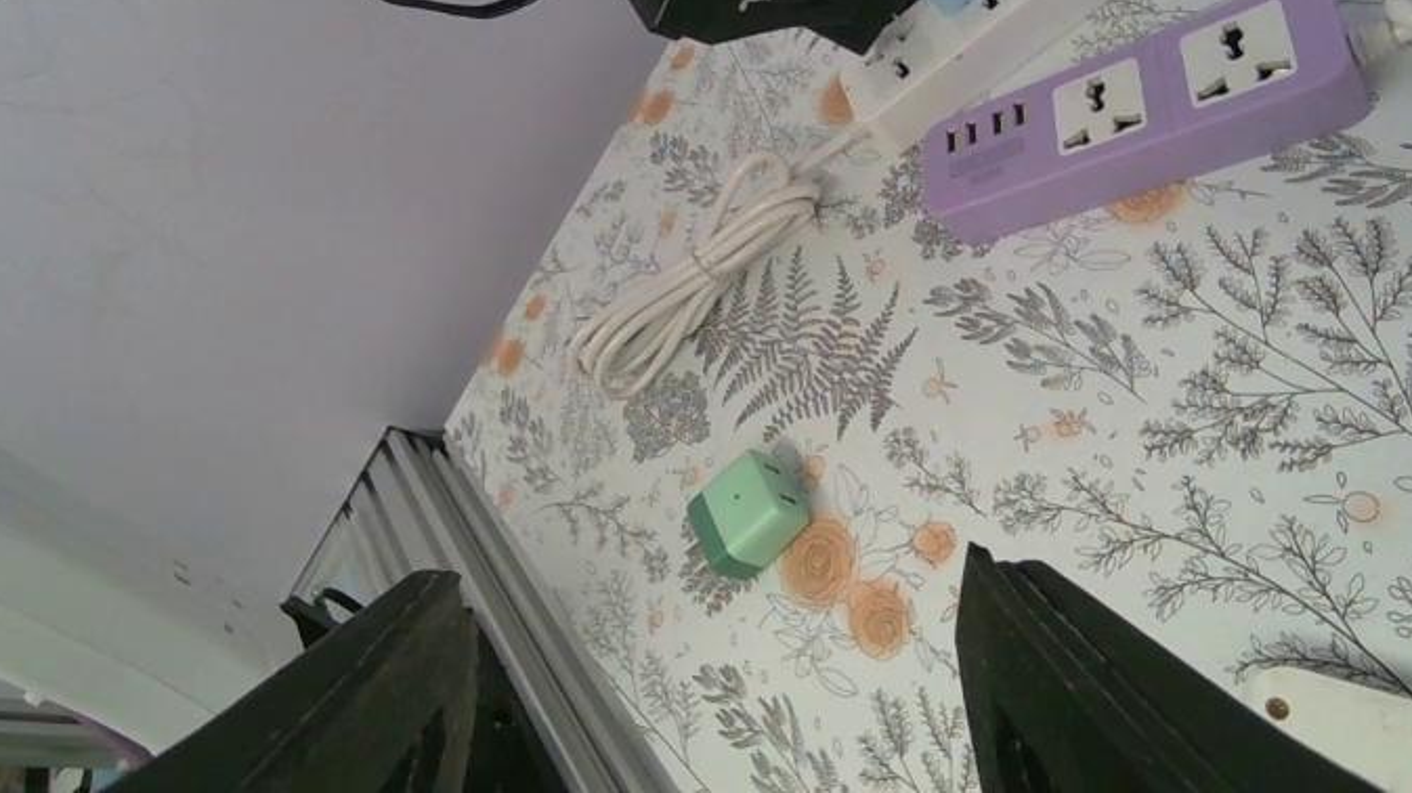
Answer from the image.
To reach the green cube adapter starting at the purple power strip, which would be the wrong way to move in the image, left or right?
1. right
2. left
1
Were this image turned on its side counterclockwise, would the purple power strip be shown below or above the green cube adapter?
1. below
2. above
2
